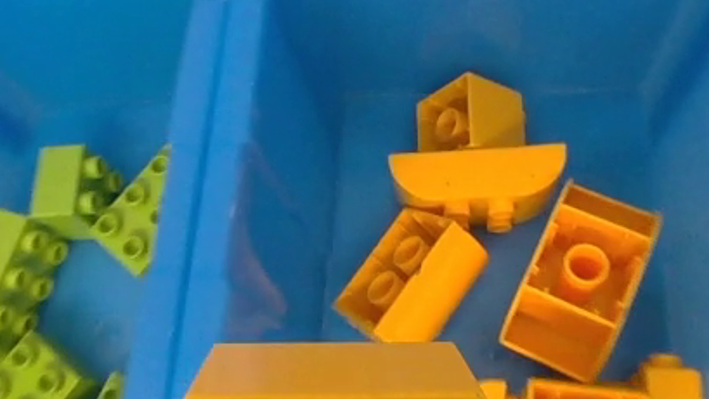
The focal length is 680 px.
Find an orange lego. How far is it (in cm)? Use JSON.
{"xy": [585, 276], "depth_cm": 22.0}
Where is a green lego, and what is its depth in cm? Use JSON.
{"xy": [2, 285], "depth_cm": 26.6}
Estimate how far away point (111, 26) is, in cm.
26.4
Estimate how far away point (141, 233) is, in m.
0.275
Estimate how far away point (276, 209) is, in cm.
20.2
